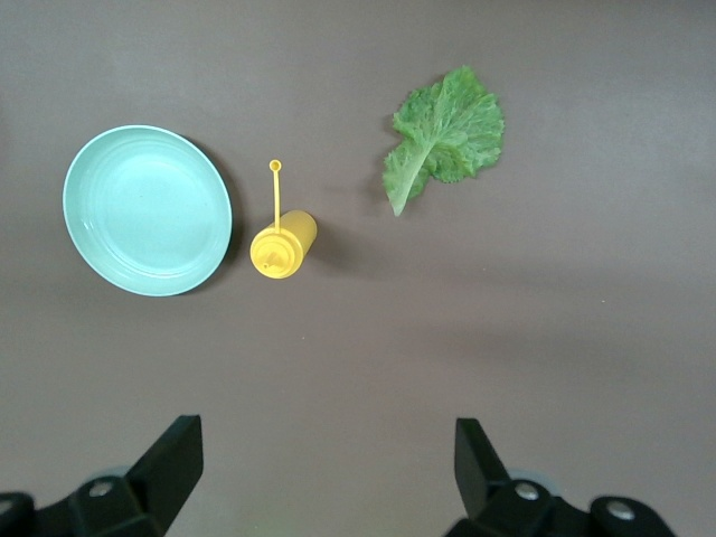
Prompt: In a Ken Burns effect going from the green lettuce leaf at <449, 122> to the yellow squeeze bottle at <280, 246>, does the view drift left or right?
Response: Left

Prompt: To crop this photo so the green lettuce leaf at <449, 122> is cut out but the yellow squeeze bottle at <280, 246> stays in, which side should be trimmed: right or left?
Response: Right

